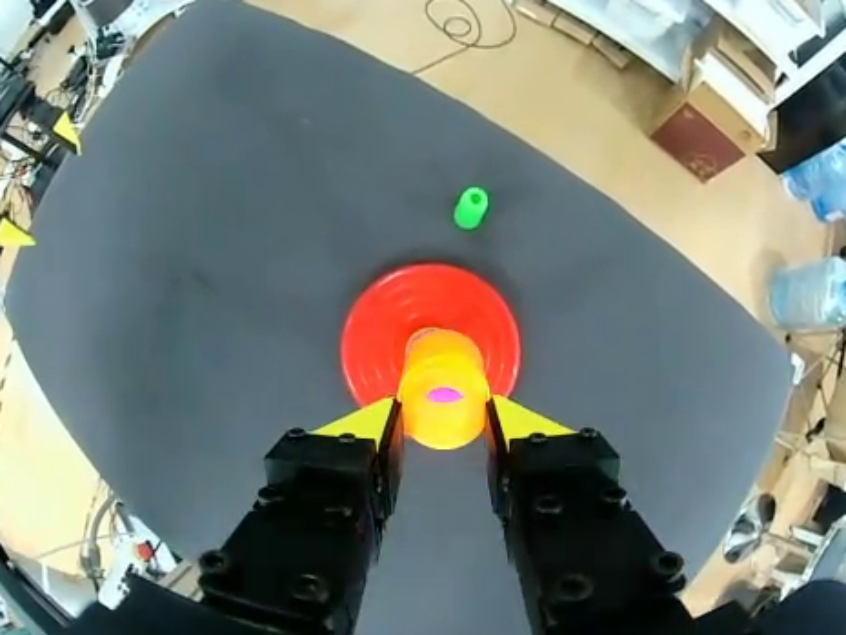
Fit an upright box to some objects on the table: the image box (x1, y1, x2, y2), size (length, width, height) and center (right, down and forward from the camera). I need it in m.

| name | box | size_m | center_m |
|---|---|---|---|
| green cylinder | [453, 186, 489, 231] | [0.029, 0.027, 0.053] | [0.043, -0.105, 0.364] |

